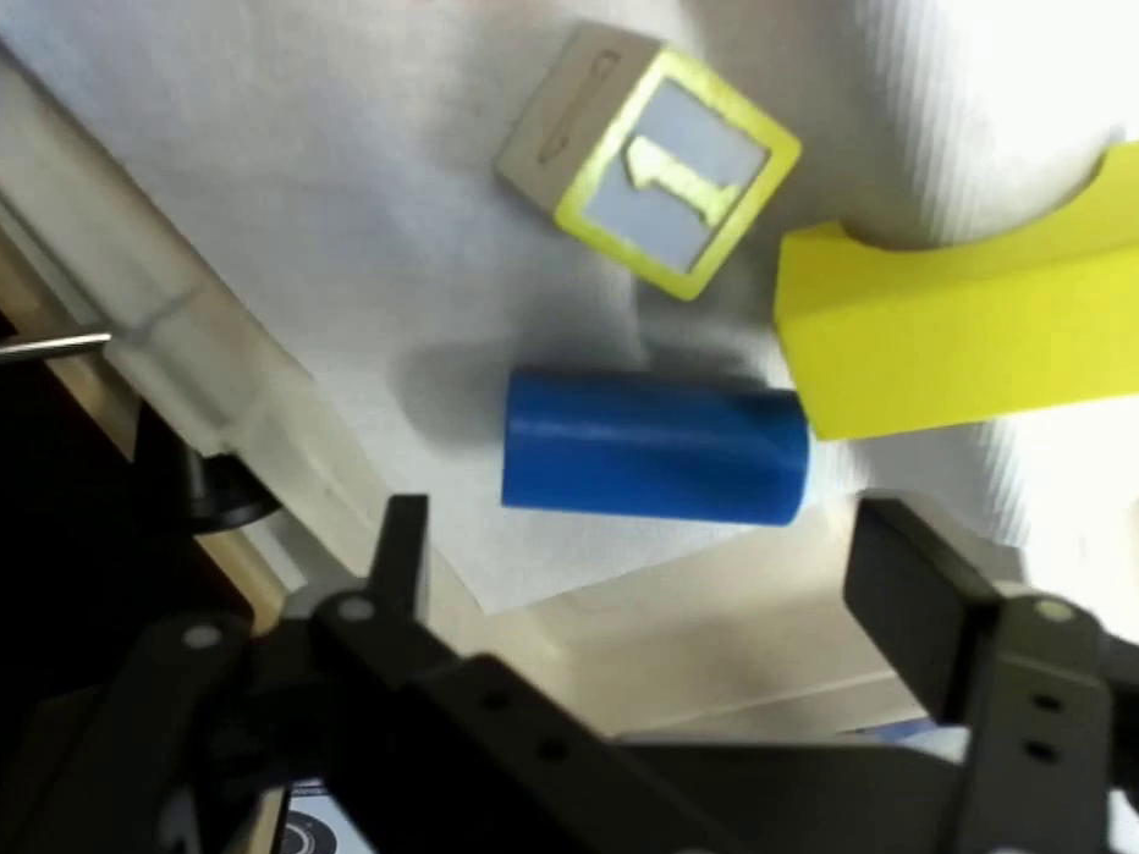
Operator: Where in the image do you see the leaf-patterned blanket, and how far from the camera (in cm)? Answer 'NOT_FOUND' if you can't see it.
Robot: NOT_FOUND
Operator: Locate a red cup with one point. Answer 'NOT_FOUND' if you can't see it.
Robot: NOT_FOUND
Operator: In the real world, how wide is the blue block? Tell me briefly. Answer 'NOT_FOUND' if you can't see it.
Robot: Close to 3.0 cm.
Operator: Locate the yellow arch block with one point. Answer 'NOT_FOUND' if you can't see it.
Robot: (1008, 319)
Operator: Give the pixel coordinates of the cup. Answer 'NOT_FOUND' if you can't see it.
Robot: NOT_FOUND
